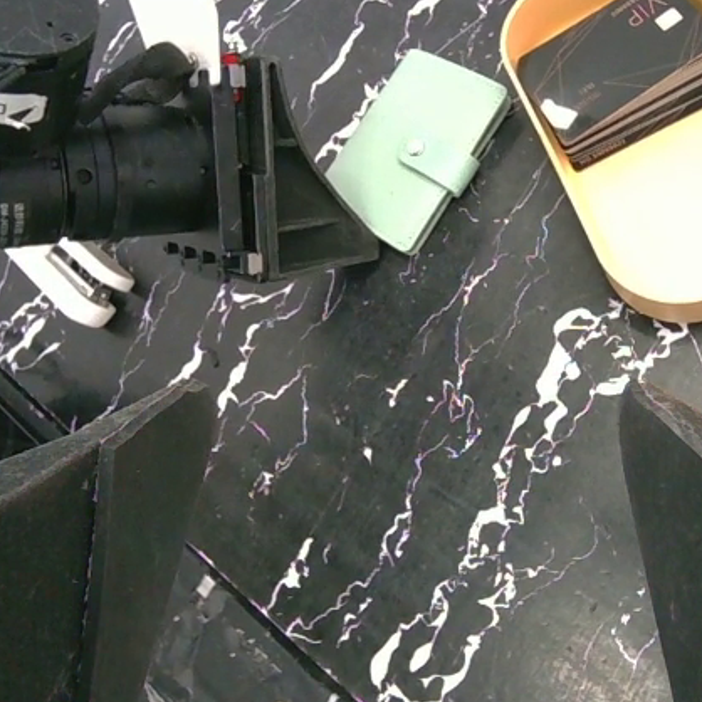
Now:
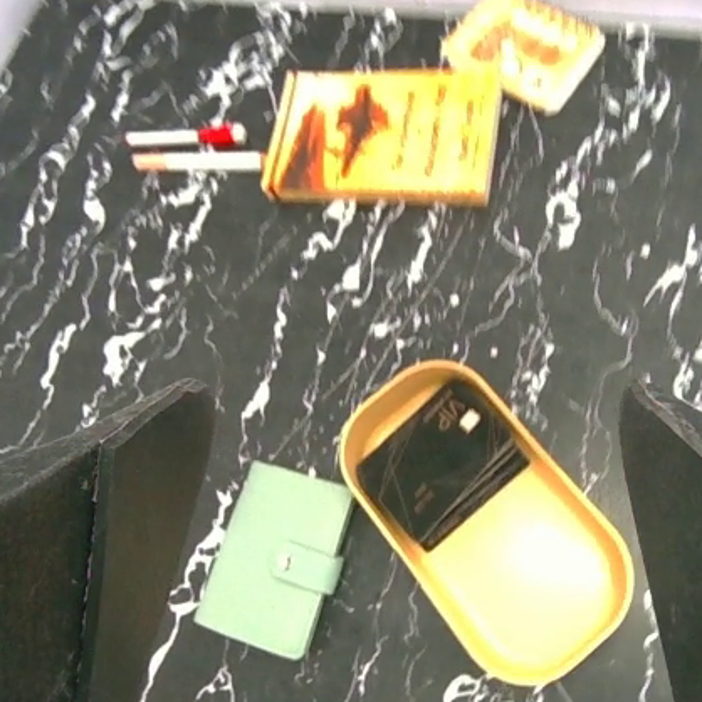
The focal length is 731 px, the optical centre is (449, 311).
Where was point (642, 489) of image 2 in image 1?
on the gripper
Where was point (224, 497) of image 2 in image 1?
[370, 92]
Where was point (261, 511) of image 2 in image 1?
[404, 98]
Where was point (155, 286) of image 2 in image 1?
out of view
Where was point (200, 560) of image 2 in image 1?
[333, 148]
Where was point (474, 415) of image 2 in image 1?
[675, 15]
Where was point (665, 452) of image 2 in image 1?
on the gripper
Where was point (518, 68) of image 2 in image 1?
out of view
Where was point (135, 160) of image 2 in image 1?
out of view
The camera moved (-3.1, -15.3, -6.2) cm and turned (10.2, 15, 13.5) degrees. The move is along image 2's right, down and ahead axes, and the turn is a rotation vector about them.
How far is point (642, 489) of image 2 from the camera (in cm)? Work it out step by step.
Match in image 1: it moves with the camera, so can't triangulate
Depth ≈ 13.1 cm
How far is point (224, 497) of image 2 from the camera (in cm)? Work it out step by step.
Match in image 1: (370, 92)
Lens distortion: small
With the camera's turn undone = (370, 92) rotated by (-10.2, -15, -13.5) degrees = (137, 265)
Shift in y = 265 − 497 = -232 px
Pixels from centre = 265 − 311 = -46 px
Depth = (focal length × move down − pixels from centre × move ahead) / shift = (731 × (-15.3) − (-46) × (-6.2)) / (-232) = (-11184.3 − 285.2) / (-232) = -11469.5 / (-232) = 49.4 cm
